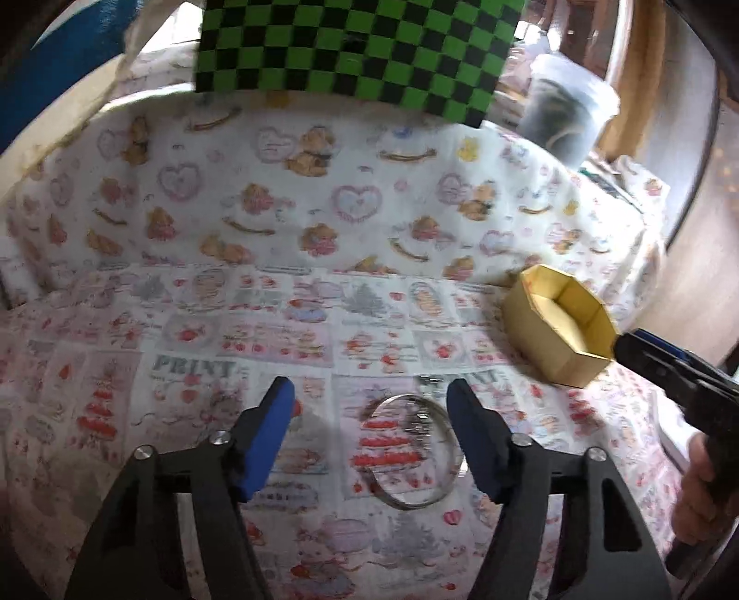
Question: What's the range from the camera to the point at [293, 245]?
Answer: I'd estimate 21.2 centimetres.

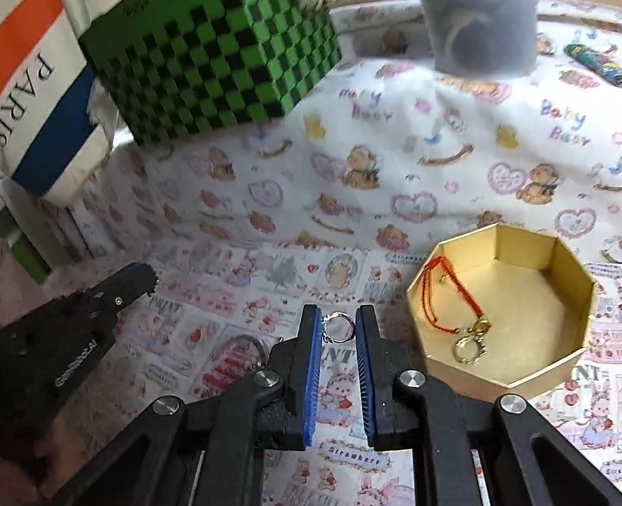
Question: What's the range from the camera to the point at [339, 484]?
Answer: I'd estimate 15.7 centimetres.

